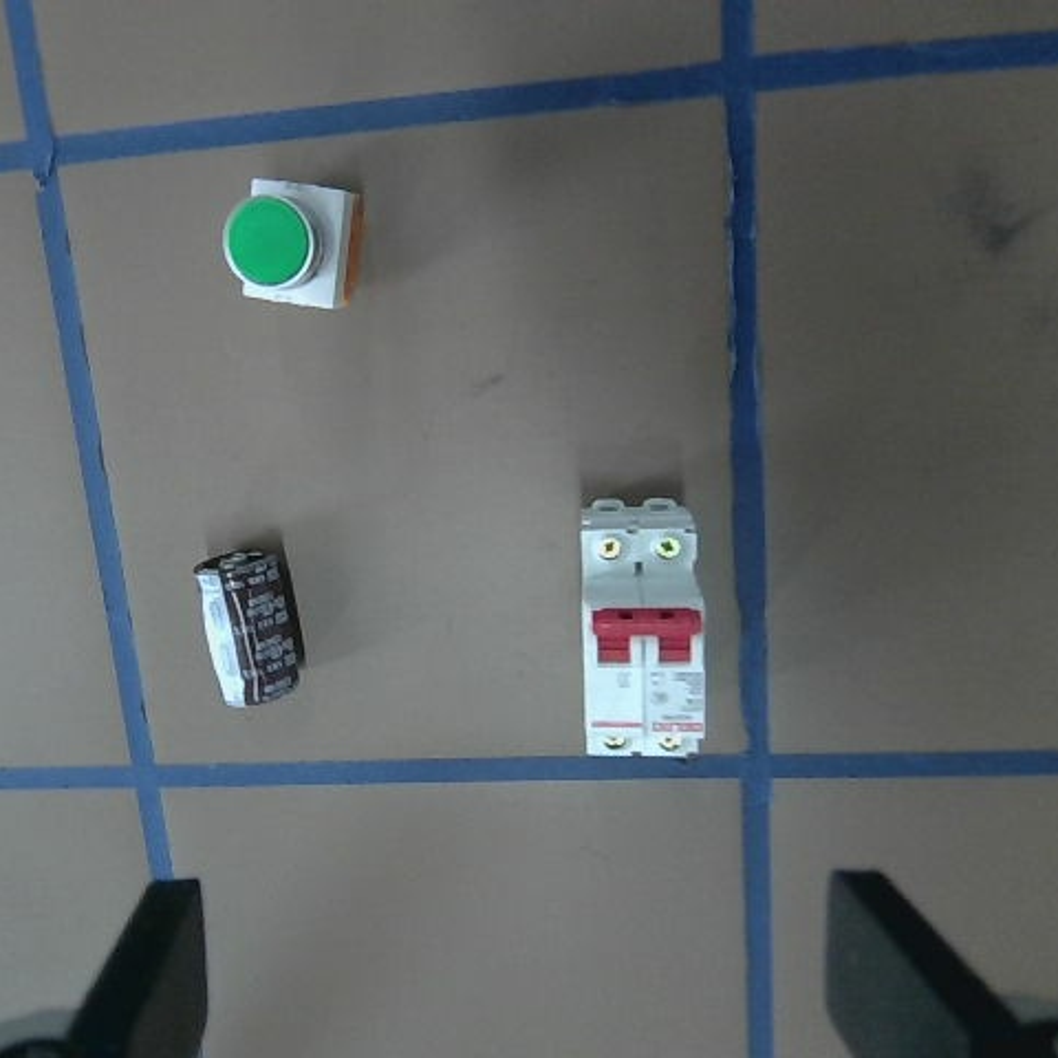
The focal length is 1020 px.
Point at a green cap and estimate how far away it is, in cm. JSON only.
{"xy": [267, 230], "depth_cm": 29.4}
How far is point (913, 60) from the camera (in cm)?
31.2
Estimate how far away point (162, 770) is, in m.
0.413
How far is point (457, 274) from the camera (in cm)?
34.8
